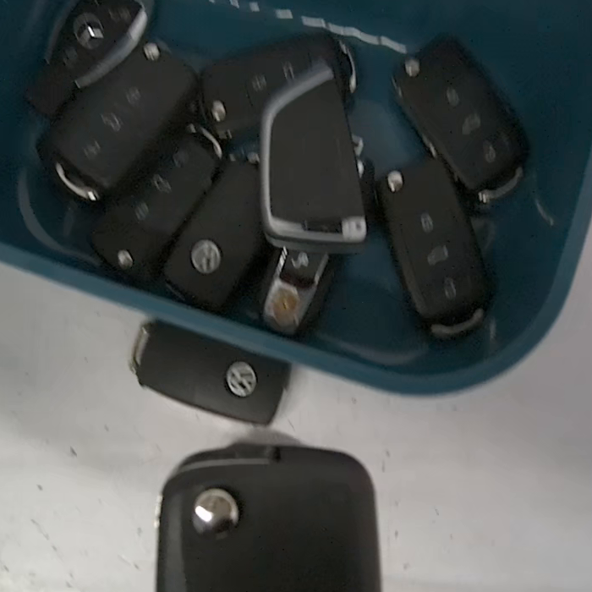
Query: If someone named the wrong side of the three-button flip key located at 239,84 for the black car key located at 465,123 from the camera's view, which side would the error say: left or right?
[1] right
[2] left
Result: [2]
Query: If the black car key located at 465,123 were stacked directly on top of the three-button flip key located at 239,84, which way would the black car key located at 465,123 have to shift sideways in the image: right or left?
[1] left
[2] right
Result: [1]
